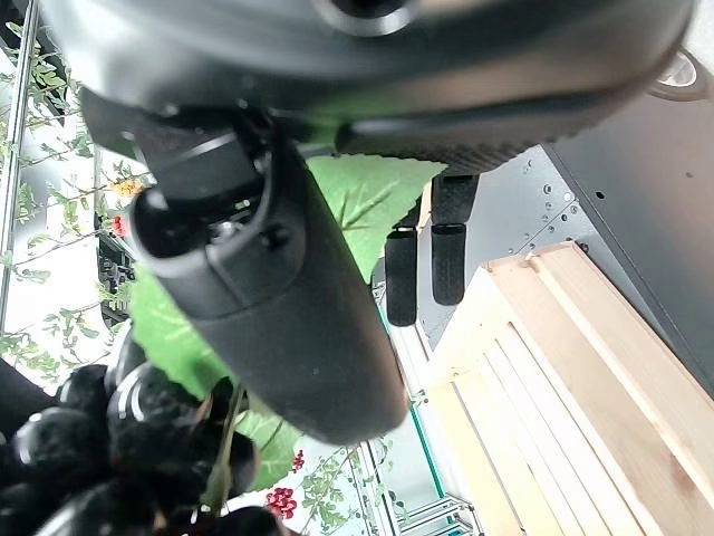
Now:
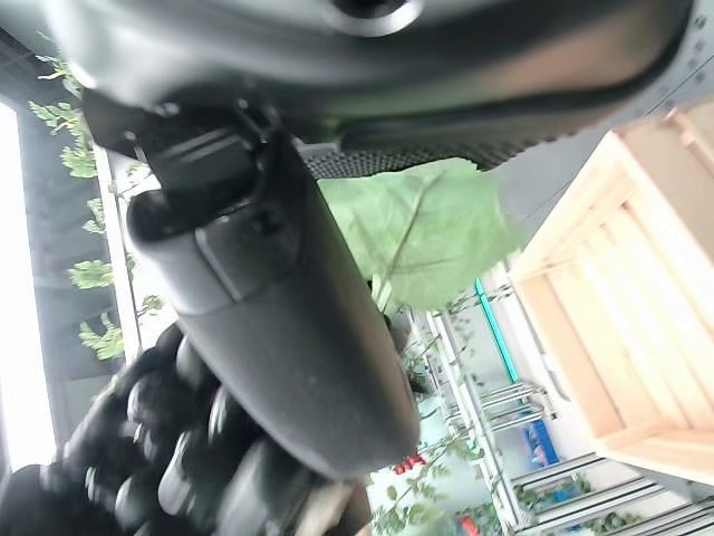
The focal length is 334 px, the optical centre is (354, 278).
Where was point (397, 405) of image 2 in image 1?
on the gripper
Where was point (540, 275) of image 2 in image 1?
[449, 383]
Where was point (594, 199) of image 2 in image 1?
[480, 318]
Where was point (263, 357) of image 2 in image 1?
moved
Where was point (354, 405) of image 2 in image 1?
moved
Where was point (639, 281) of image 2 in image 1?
[529, 396]
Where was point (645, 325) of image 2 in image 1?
[539, 440]
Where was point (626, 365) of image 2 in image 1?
[529, 482]
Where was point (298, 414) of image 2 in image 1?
moved
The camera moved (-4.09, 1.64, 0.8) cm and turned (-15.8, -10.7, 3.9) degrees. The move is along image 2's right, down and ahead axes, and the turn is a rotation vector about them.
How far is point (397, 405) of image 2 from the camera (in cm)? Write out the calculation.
In image 1: it moves with the camera, so can't triangulate
Depth by eye ≈ 7.9 cm
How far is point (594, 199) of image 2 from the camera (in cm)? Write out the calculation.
In image 1: (480, 318)
Lens distortion: small
Without the rotation = (480, 318) rotated by (15.8, 10.7, -3.9) degrees = (559, 212)
Shift in x = 559 - 594 = -35 px
Pixels from centre = 559 - 354 = 205 px
Depth = (focal length · move right - pixels from centre · move ahead) / shift = (334 · (-4.09) - 205 · 0.8) / (-35) = (-1366.06 - 164) / (-35) = -1530.06 / (-35) = 43.7 cm
